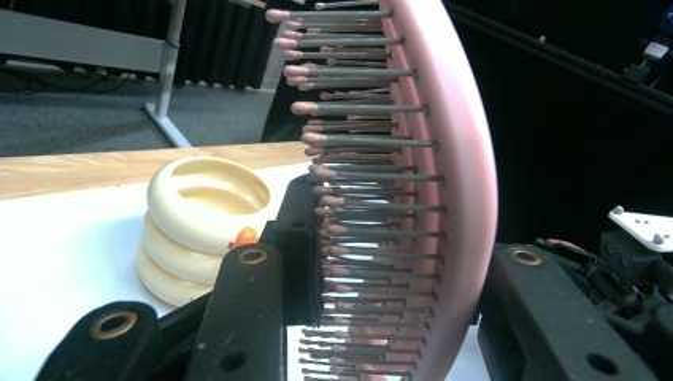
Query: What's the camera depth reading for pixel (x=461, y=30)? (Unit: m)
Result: 1.11 meters
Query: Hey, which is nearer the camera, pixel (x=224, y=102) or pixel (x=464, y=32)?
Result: pixel (x=464, y=32)
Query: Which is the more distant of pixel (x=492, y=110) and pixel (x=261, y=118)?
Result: pixel (x=261, y=118)
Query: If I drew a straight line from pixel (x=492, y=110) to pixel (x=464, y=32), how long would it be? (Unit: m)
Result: 0.27 meters
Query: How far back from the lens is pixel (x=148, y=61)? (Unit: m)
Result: 1.57 meters
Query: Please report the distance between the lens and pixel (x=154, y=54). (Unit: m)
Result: 1.57 meters
